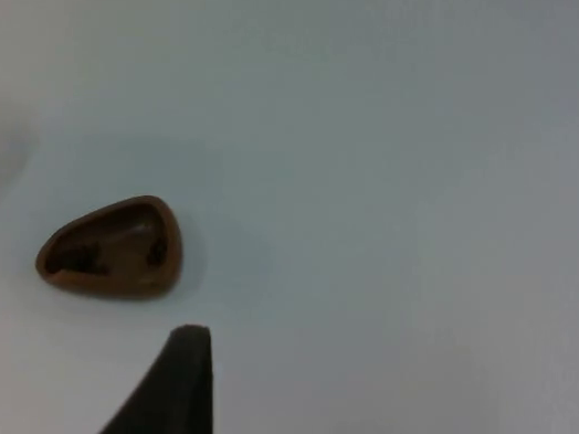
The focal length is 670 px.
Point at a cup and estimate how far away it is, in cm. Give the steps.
Location: (114, 247)
Opposite edges: (42, 277), (182, 236)
Size in the image = sqrt((182 - 42)**2 + (277 - 236)**2) = 146 px
Actual size ~ 9.4 cm
Distance from the camera = focal length * actual size / size in the image = 670 * 9.4 / 146 = 43.1 cm
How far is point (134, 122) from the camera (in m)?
0.55
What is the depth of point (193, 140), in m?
0.54
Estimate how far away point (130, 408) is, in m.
0.09
